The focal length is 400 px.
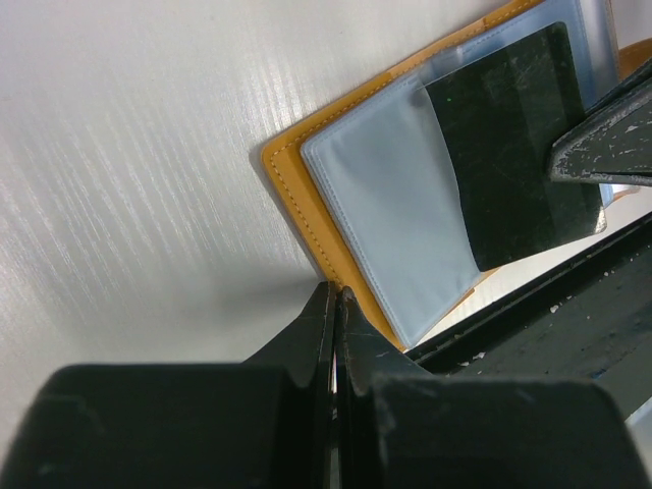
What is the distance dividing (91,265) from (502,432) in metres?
0.12

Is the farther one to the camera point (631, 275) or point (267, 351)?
point (631, 275)

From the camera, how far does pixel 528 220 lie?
162 millimetres

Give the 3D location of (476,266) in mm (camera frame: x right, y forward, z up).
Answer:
(63, 172, -9)

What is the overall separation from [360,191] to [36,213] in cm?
9.7

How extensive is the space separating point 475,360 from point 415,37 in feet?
0.49

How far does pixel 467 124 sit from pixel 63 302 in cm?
14.6

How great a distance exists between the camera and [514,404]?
0.104 ft

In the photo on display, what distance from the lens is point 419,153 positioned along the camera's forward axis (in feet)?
0.49

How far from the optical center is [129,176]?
115 millimetres

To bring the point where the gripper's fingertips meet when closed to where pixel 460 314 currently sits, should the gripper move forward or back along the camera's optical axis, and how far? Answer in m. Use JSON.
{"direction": "forward", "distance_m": 0.038}

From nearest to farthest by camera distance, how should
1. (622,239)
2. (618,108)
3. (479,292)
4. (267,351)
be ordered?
1. (267,351)
2. (618,108)
3. (479,292)
4. (622,239)

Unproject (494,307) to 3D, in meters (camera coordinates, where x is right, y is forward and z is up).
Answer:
(0.082, 0.200, -0.031)

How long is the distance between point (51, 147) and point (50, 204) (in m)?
0.01

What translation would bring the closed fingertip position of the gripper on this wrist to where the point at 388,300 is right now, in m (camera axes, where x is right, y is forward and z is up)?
(0.021, 0.006, -0.002)

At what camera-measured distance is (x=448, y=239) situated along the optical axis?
0.532 feet

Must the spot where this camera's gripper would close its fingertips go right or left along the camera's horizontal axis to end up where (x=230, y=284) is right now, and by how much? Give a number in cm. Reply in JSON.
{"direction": "left", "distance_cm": 3.5}

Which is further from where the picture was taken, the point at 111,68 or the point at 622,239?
the point at 622,239

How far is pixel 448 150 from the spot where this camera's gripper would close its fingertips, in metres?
0.07

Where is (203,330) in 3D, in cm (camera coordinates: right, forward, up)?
(-4.3, 13.4, -2.9)

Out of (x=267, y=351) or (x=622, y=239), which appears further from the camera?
(x=622, y=239)

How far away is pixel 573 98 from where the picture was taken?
0.14 meters

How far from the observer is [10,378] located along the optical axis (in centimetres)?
11.3

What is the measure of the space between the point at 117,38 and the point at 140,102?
17 mm

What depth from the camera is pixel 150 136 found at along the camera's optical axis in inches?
4.54

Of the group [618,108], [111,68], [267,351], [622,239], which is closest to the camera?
[267,351]

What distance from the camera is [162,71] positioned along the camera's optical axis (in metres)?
0.11
